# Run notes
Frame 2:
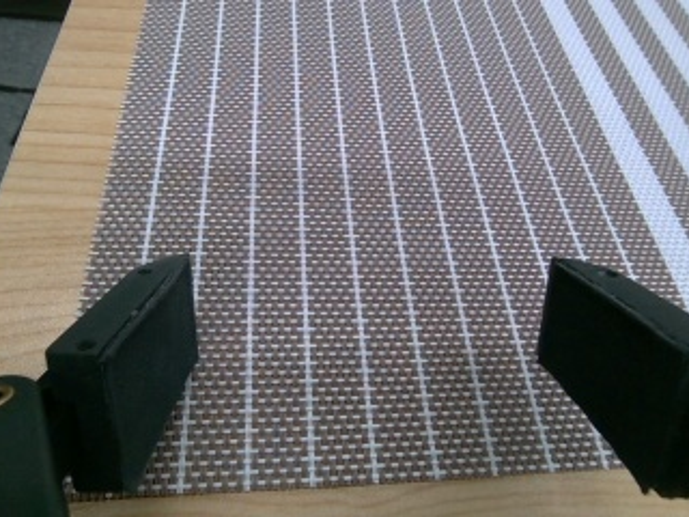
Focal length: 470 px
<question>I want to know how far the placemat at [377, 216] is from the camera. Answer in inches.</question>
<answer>Around 5.0 inches</answer>
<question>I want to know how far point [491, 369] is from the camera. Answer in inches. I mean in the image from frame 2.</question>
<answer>Around 4.3 inches</answer>
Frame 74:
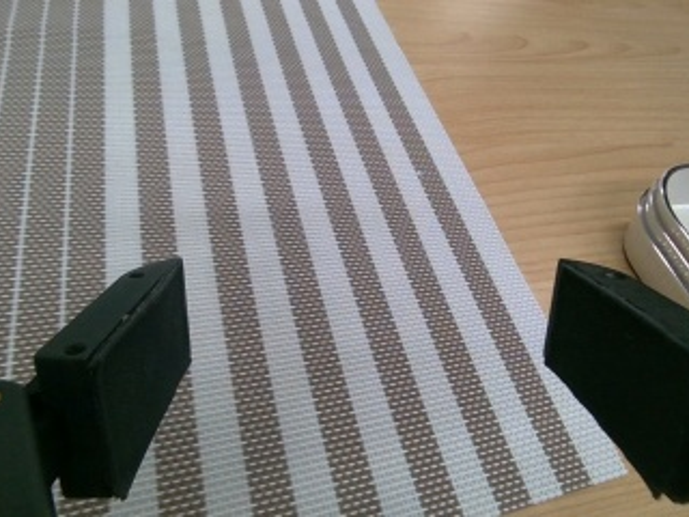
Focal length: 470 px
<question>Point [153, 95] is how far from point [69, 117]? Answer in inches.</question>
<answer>Around 1.3 inches</answer>
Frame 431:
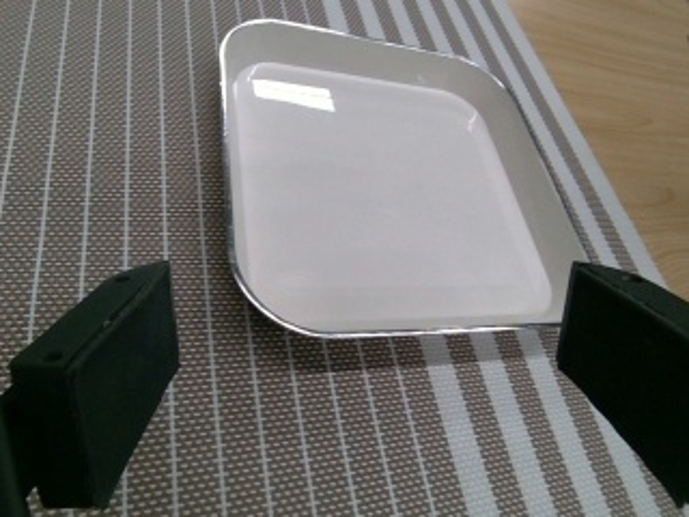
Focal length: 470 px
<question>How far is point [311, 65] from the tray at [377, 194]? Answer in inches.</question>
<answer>Around 3.0 inches</answer>
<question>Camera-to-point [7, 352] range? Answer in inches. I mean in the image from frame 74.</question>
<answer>Around 4.9 inches</answer>
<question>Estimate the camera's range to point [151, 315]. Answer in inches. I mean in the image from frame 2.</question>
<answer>Around 2.8 inches</answer>
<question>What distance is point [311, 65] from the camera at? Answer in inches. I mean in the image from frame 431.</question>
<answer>Around 8.9 inches</answer>
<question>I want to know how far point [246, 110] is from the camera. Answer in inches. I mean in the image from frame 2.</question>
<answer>Around 5.4 inches</answer>
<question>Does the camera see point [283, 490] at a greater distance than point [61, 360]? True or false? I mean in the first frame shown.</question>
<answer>True</answer>
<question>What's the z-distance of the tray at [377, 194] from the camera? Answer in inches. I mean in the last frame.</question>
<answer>Around 8.0 inches</answer>
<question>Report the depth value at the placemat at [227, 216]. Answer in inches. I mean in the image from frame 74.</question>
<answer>Around 6.6 inches</answer>
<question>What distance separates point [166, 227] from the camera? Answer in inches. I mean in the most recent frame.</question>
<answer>Around 6.4 inches</answer>
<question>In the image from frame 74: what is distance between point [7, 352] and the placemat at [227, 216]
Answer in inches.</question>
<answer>Around 3.1 inches</answer>
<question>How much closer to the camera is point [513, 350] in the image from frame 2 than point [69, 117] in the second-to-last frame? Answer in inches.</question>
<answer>2.5 inches</answer>
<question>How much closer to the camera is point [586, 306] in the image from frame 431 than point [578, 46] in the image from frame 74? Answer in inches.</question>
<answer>8.9 inches</answer>
